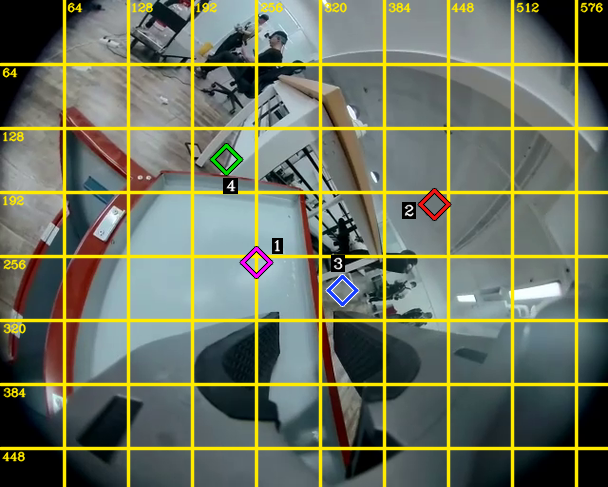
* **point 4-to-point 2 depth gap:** 243 cm
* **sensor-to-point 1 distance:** 11 cm
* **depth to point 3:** 247 cm
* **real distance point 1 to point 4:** 140 cm
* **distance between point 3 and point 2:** 402 cm
